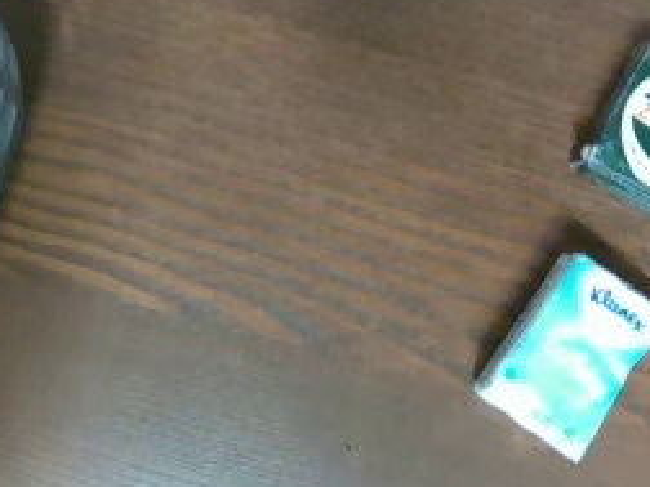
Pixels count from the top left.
**Could the gripper sweep through the whole left half of the photo and hit the mint wipes pack?**
no

**If a marble started at the mint wipes pack and rolled straight toward the left edge of the photo, would it cross the photo's centre line?**
yes

